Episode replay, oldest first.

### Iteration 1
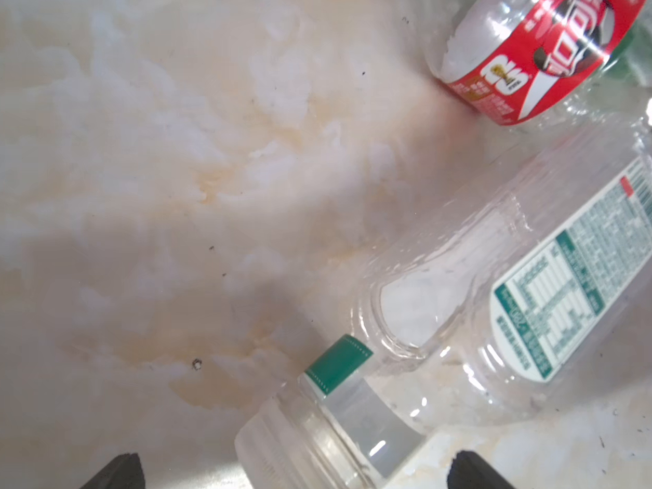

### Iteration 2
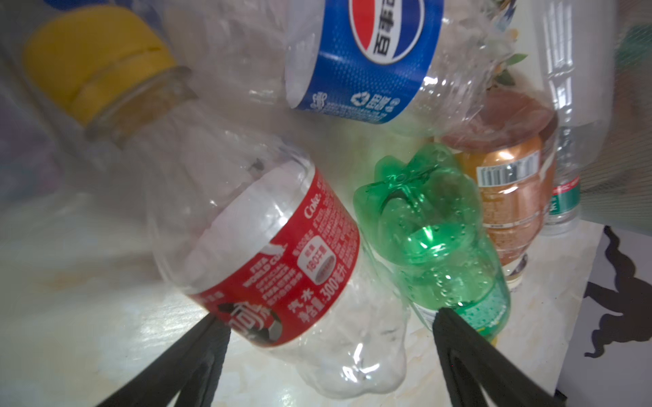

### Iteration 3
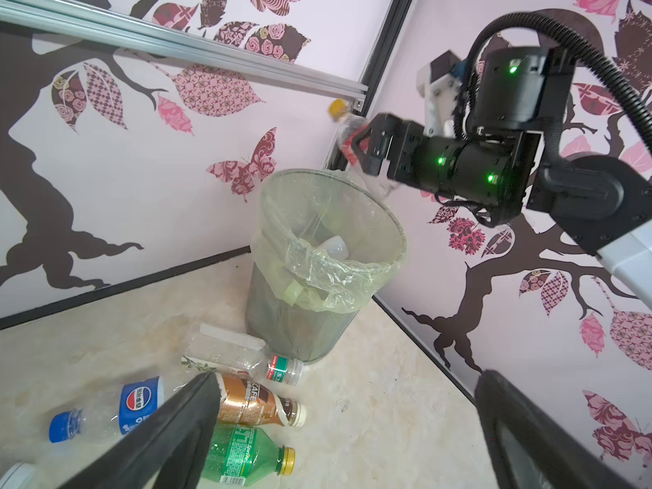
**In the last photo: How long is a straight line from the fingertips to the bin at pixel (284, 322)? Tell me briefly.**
15.8 in.

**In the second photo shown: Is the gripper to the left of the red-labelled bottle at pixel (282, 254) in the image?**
no

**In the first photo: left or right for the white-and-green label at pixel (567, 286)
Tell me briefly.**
Right, I think.

